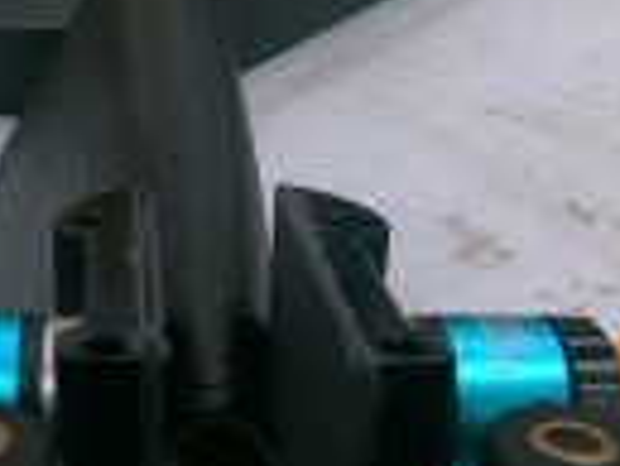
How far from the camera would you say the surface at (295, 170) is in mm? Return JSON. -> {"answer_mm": 294}
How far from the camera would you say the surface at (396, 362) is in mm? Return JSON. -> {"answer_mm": 78}
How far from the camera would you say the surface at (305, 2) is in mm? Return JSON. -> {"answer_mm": 346}
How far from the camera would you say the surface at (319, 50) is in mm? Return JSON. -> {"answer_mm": 350}
